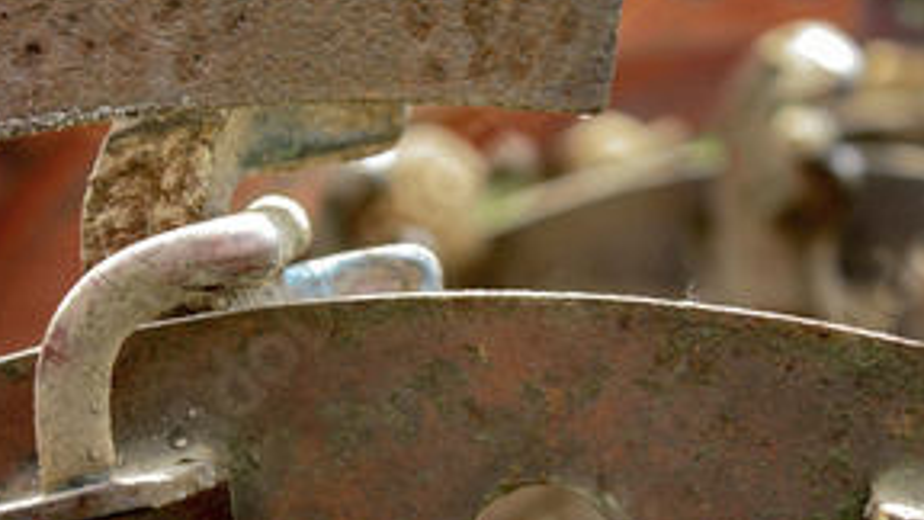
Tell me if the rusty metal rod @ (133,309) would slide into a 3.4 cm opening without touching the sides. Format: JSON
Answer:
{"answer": true}
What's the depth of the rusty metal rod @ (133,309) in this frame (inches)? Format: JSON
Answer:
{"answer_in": 24.9}
